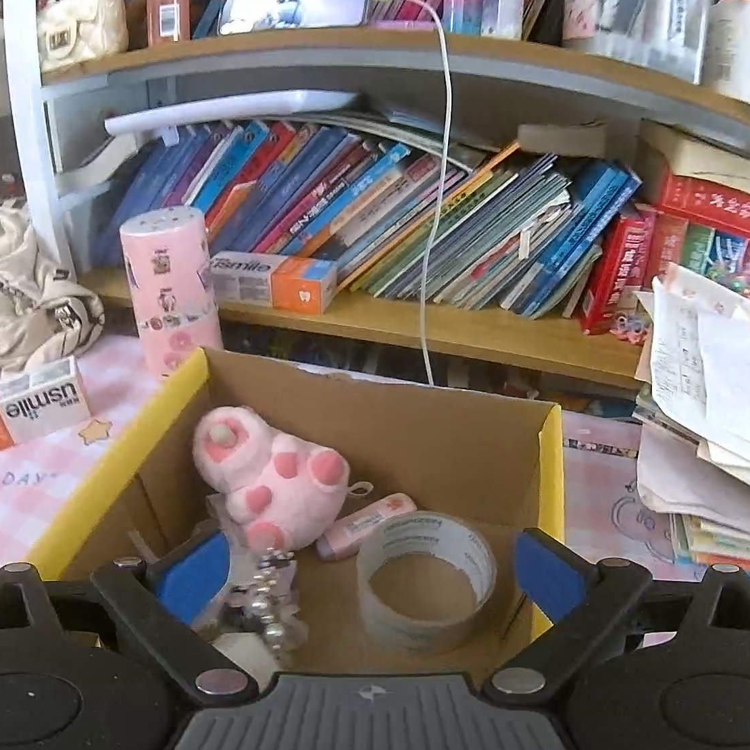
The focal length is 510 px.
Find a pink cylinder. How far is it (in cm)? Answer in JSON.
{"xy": [166, 253], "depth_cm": 40.6}
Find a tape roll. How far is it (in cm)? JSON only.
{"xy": [436, 536], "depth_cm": 32.4}
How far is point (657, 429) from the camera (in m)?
0.367
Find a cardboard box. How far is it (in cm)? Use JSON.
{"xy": [263, 280], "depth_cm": 51.7}
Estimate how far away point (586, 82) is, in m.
0.376
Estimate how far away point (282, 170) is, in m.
0.493
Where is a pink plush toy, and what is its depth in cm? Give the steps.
Location: (282, 484)
Edges: (193, 450), (335, 519)
Span in the image = sqrt((335 - 193)**2 + (519 - 450)**2) = 158 px
Real span ~ 10.2 cm
Depth = focal length * real span / span in the image = 510 * 10.2 / 158 = 32.9 cm
